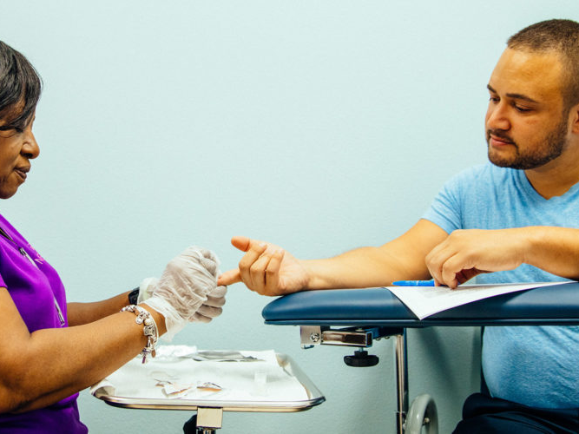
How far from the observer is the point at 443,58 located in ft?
5.65

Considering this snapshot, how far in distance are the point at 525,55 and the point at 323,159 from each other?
580 millimetres

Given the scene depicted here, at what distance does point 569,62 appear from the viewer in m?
1.37

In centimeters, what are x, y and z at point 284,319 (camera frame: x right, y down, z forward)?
(-1, 17, 97)

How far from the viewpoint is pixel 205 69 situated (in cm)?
168

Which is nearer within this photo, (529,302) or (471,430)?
(529,302)

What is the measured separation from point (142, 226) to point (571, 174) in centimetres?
112

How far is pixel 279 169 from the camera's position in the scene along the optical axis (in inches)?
66.3

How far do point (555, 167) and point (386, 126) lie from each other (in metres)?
0.47

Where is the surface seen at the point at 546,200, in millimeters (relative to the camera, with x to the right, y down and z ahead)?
(608, -38, 1436)

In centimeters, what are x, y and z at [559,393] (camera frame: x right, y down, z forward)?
(58, 38, 130)

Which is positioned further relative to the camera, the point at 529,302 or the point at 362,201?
the point at 362,201

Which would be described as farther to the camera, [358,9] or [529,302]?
[358,9]

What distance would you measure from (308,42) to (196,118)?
40cm

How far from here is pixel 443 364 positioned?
1.72 metres

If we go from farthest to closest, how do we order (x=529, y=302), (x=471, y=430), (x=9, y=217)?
(x=9, y=217)
(x=471, y=430)
(x=529, y=302)

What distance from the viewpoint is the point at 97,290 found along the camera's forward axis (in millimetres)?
1626

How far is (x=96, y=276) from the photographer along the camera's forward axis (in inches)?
64.0

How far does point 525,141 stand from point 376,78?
0.50 meters

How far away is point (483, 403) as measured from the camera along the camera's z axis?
134 cm

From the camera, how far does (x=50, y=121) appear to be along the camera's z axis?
64.2 inches

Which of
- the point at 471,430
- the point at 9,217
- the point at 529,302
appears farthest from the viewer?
the point at 9,217

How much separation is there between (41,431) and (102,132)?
3.05ft
